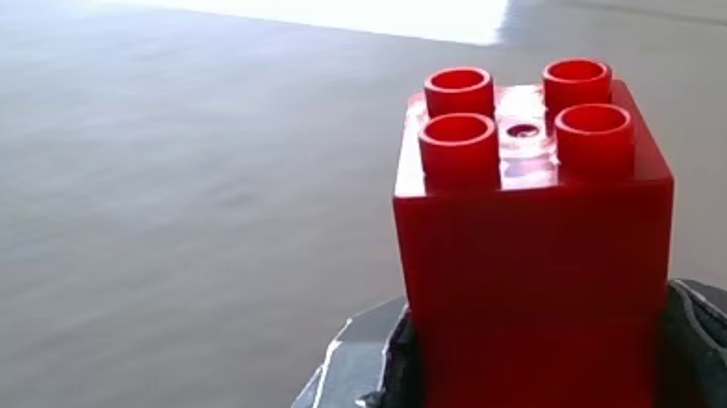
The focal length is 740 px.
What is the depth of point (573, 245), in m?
0.083
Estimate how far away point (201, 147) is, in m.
0.162
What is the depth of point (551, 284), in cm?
8.5
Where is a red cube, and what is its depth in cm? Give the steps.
Location: (533, 188)
Opposite edges: (403, 258), (668, 237)
Span in the image = √((668 - 403)² + (258 - 237)²) = 266 px
True span ≈ 3.0 cm
Depth = focal length × true span / span in the image = 740 × 3.0 / 266 = 8.3 cm
